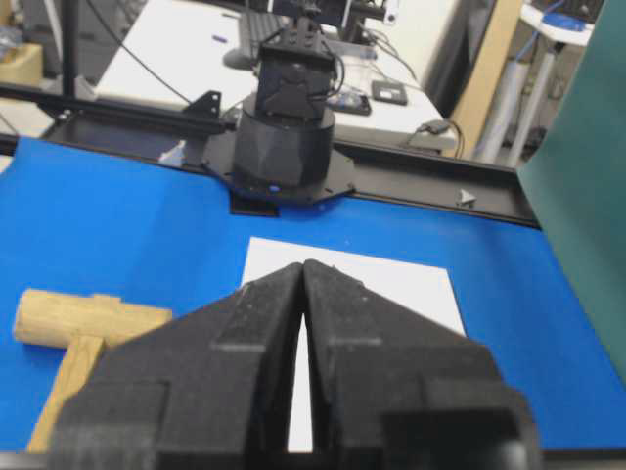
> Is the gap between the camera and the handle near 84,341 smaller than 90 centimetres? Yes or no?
Yes
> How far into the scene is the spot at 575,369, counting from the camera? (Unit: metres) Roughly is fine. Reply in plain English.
Seen from the camera, the spot at 575,369 lies at a depth of 0.58 metres.
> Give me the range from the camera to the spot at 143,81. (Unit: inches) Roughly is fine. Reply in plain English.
The range from the camera to the spot at 143,81 is 45 inches.
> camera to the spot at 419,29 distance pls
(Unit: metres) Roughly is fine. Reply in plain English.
From the lens, the spot at 419,29 is about 1.79 metres away.
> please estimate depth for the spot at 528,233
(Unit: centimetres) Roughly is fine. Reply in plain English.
From the lens, the spot at 528,233 is about 80 centimetres away.
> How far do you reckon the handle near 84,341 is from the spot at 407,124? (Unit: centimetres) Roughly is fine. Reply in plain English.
The 3D distance between the handle near 84,341 and the spot at 407,124 comes to 94 centimetres.
